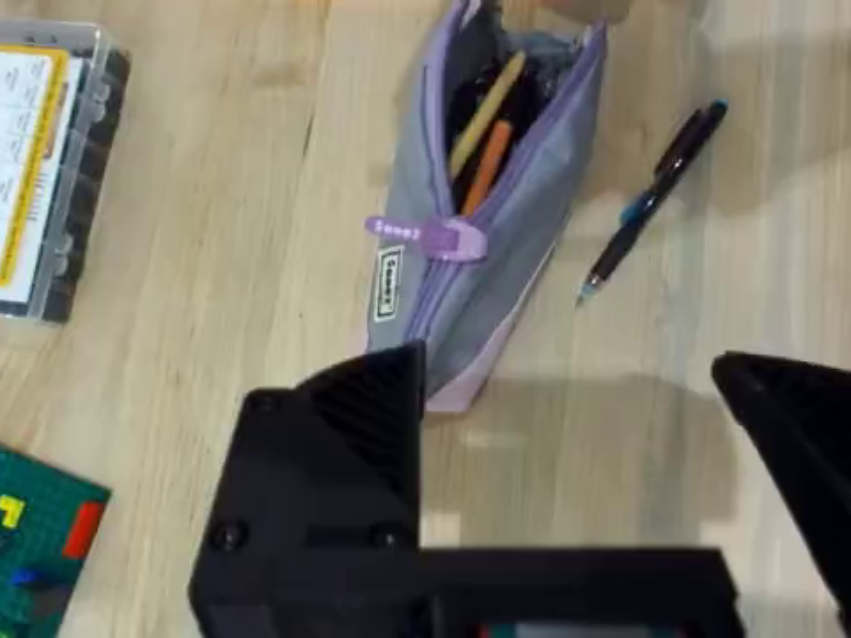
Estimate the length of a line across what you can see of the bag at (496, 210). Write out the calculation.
True size ~ 9.5 cm
Endpoints: (393, 177), (561, 232)
Apparent size = sqrt((561 - 393)**2 + (232 - 177)**2) = 177 px
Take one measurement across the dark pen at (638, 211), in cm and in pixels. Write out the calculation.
True size ~ 14.4 cm
Endpoints: (578, 297), (719, 99)
Apparent size = sqrt((719 - 578)**2 + (297 - 99)**2) = 243 px
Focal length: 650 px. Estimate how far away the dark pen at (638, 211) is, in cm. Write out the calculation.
Distance from the camera = focal length * true size / apparent size = 650 * 14.4 / 243 = 38.5 cm
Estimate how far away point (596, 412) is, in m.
0.367
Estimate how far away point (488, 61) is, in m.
0.373
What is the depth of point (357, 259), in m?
0.403
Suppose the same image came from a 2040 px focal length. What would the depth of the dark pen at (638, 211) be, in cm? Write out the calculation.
Distance from the camera = focal length * true size / apparent size = 2040 * 14.4 / 243 = 120.9 cm
